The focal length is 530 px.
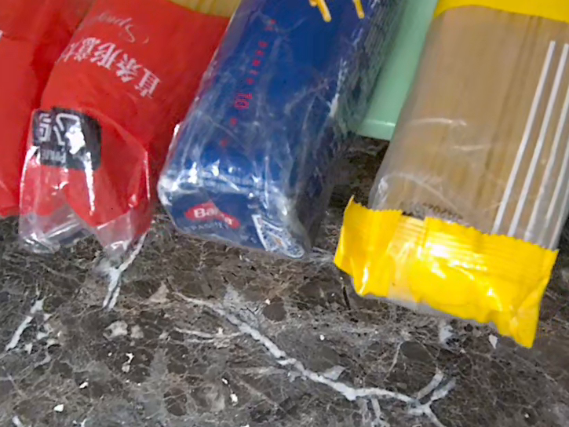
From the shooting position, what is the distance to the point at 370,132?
0.260 meters

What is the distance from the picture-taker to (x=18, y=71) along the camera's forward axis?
0.269 meters

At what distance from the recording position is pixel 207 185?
0.211 meters

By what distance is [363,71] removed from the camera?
238mm

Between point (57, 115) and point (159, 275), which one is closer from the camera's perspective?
point (57, 115)

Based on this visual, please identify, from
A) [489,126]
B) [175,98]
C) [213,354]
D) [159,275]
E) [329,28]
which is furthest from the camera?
[159,275]

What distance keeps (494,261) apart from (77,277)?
1.076 feet

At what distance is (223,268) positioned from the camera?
387 millimetres

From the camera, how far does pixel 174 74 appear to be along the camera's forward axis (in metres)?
0.258

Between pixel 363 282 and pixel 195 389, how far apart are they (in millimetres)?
187

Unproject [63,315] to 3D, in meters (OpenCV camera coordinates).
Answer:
(-0.154, 0.072, 0.398)

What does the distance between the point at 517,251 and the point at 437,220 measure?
29 millimetres

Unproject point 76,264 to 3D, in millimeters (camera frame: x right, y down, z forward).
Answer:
(-150, 40, 419)

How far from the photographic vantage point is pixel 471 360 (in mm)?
307

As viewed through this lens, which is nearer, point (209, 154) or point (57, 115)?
point (209, 154)

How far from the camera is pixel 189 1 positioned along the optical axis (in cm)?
27.2

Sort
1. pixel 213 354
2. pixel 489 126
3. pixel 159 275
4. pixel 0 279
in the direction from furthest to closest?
pixel 0 279 → pixel 159 275 → pixel 213 354 → pixel 489 126

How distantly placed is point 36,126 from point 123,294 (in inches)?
6.93

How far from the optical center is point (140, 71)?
249mm

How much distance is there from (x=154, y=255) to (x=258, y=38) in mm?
218

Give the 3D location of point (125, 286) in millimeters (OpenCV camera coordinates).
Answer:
(-111, 53, 398)

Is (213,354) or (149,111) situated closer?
(149,111)

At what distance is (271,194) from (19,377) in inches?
10.89
